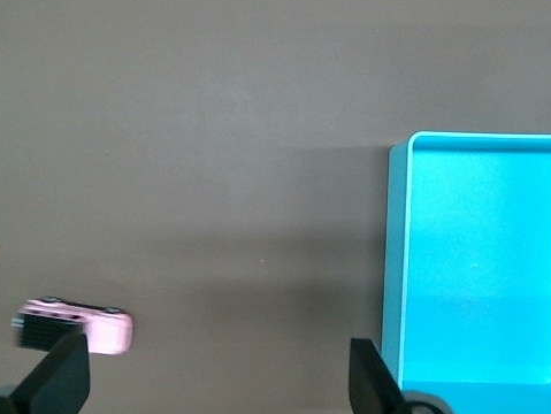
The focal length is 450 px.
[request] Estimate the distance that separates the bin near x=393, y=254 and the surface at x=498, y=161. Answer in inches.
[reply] about 7.1 inches
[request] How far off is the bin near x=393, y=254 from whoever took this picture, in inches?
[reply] about 20.3 inches
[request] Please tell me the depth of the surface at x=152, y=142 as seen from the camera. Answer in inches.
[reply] about 21.3 inches
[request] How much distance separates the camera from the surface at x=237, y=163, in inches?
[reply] about 21.5 inches
